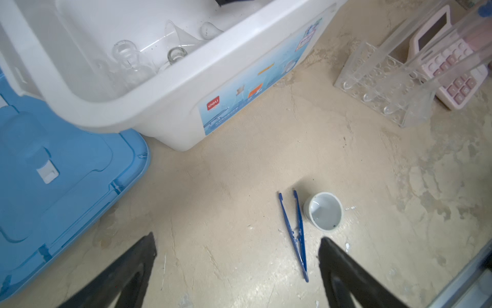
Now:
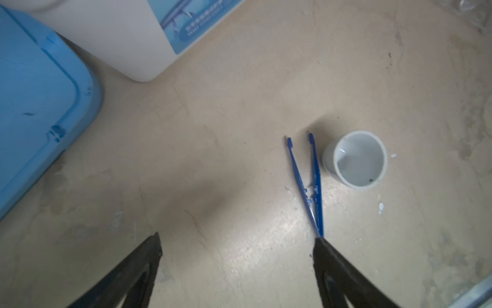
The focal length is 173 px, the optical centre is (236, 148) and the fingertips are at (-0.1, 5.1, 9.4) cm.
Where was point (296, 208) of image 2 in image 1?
[286, 246]
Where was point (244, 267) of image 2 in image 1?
[248, 294]
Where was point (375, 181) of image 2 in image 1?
[337, 226]
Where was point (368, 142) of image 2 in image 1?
[331, 199]
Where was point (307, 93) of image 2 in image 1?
[292, 162]
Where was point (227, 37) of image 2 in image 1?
[238, 122]
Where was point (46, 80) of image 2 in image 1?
[113, 147]
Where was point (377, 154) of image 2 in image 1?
[337, 208]
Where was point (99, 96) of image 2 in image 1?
[149, 159]
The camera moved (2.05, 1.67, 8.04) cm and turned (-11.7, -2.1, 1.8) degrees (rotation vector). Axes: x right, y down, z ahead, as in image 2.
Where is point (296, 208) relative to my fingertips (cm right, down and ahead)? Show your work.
In image 1: (286, 246)
Lens distortion: small
Corrected for the turn = (286, 246) rotated by (11.7, 2.1, -1.8) degrees = (291, 203)
Shift in x = 291 - 296 = -5 px, too small to triangulate
Estimated depth ≈ 17.4 cm
Right of the camera ≈ 6.1 cm
Down from the camera ≈ 5.7 cm
From the fingertips = (right, down, depth) - fingertips = (6.1, 5.7, 17.4) - (-0.1, 5.1, 9.4) = (6.2, 0.6, 8.0) cm
Would closing now pinch that exact spot? no
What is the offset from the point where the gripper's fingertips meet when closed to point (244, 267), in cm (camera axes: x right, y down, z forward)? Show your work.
In image 1: (248, 294)
Lens distortion: small, but non-square pixels can throw off triangulation
Estimated depth ≈ 17.1 cm
Right of the camera ≈ 0.8 cm
Down from the camera ≈ 11.0 cm
From the fingertips = (right, down, depth) - fingertips = (0.8, 11.0, 17.1) - (-0.1, 5.1, 9.4) = (0.9, 5.9, 7.7) cm
Would closing now pinch that exact spot? no
